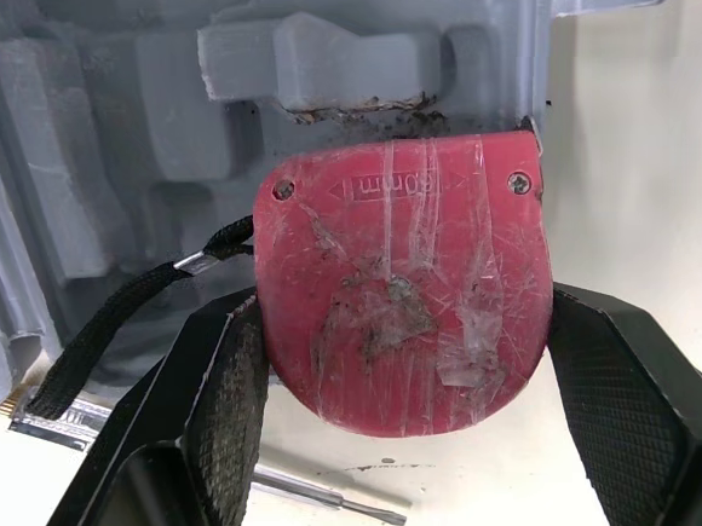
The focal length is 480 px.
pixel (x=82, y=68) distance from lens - 99 mm
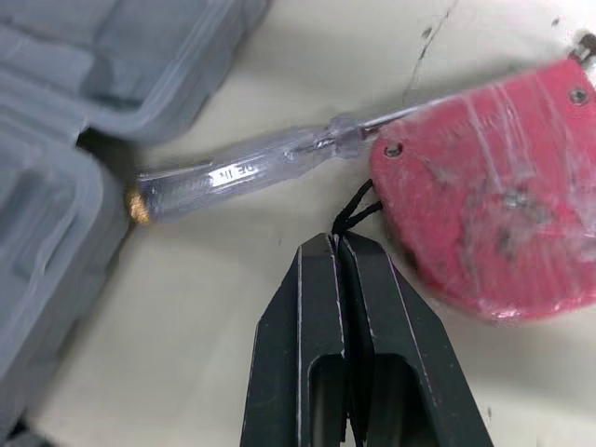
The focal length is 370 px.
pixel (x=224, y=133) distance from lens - 110 mm
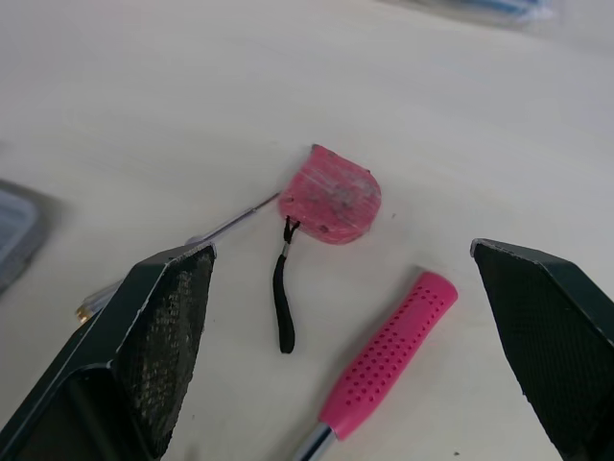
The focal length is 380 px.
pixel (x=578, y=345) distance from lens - 62 mm
